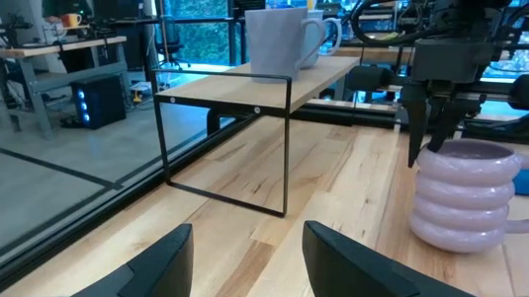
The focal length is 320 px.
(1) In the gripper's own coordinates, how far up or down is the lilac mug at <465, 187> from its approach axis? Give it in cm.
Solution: Shift 5.4 cm down.
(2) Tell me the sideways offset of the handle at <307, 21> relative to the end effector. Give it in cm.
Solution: Close to 11.0 cm to the right.
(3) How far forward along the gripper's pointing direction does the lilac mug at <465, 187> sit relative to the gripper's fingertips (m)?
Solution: 0.186 m from the fingertips.
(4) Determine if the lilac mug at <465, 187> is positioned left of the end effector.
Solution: no
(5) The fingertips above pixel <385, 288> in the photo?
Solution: Yes.
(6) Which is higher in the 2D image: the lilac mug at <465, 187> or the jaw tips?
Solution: In the 2D image, the lilac mug at <465, 187> appears higher than the jaw tips.
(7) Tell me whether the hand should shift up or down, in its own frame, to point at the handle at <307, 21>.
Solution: The gripper should go up.
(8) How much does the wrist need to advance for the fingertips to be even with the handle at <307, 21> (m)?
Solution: That'd be 0.382 m.
